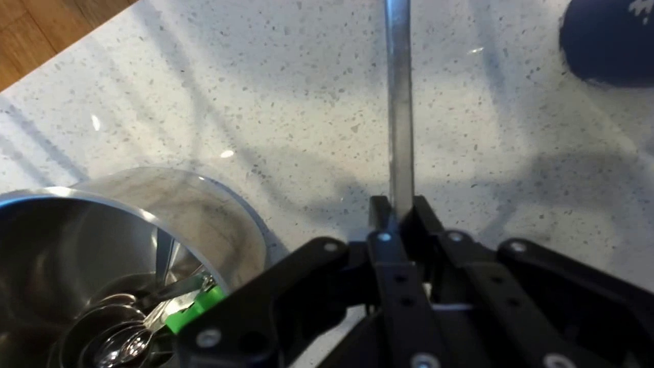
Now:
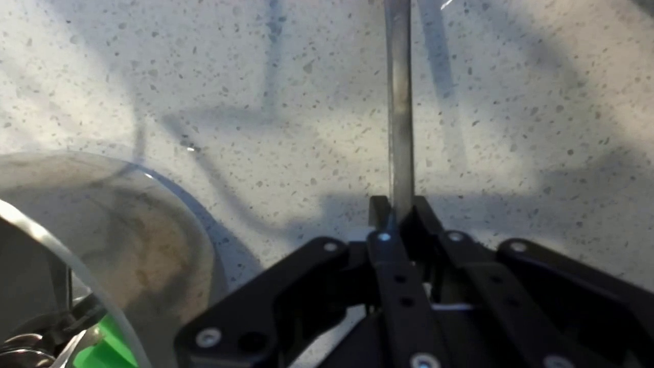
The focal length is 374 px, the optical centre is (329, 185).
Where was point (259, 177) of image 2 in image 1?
[306, 203]
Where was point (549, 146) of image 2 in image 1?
[527, 210]
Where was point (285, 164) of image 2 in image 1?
[327, 196]
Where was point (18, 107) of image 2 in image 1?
[136, 127]
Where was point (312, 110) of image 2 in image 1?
[354, 159]
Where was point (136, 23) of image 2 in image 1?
[232, 79]
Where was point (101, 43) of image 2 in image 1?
[204, 90]
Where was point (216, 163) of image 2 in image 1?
[276, 188]
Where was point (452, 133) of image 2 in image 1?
[456, 190]
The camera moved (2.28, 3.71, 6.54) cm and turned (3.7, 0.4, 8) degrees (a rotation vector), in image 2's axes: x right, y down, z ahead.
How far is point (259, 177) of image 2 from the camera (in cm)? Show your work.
Match in image 1: (306, 203)
Lens distortion: small
Without the rotation = (306, 203) rotated by (-3.7, -0.4, -8) degrees = (308, 230)
Parallax in y = 230 - 177 = 53 px
Pixels from centre = 230 - 185 = 45 px
Depth = (focal length * move down - pixels from centre * move ahead) / parallax = (374 * 3.71 - 45 * 6.54) / 53 = (1387.54 - 294.3) / 53 = 1093.24 / 53 = 20.6 cm
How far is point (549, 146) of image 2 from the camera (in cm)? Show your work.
Match in image 1: (527, 210)
Lens distortion: small
Without the rotation = (527, 210) rotated by (-3.7, -0.4, -8) degrees = (528, 206)
Parallax in y = 206 - 146 = 60 px
Pixels from centre = 206 - 185 = 21 px
Depth = (focal length * move down - pixels from centre * move ahead) / parallax = (374 * 3.71 - 21 * 6.54) / 60 = (1387.54 - 137.34) / 60 = 1250.2 / 60 = 20.8 cm
